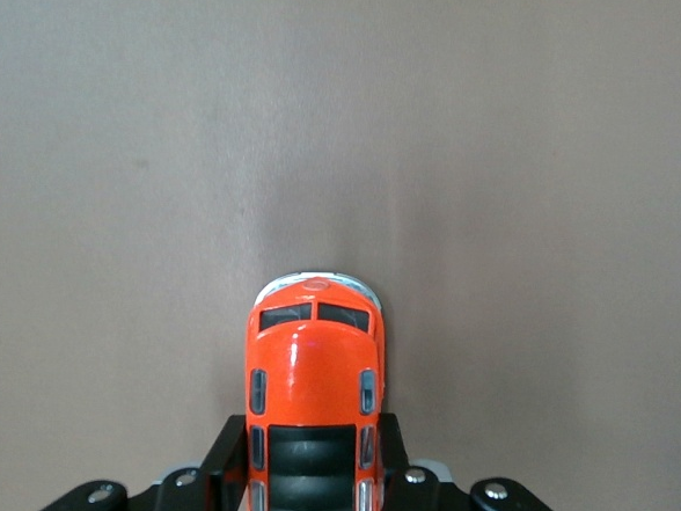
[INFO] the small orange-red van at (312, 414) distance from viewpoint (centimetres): 13.6
